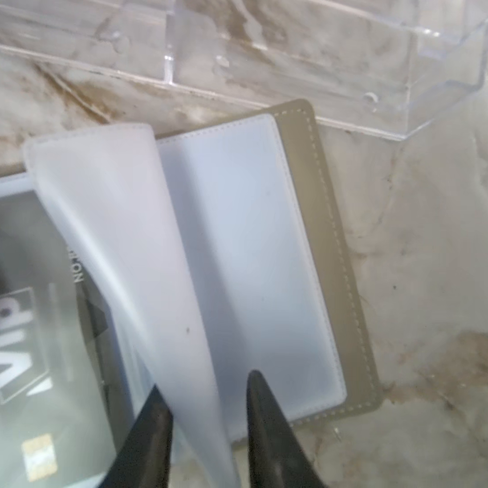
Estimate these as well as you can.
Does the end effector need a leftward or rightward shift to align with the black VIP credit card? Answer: It's left for the black VIP credit card.
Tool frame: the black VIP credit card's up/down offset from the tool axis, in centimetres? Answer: Estimate: 0.6 cm down.
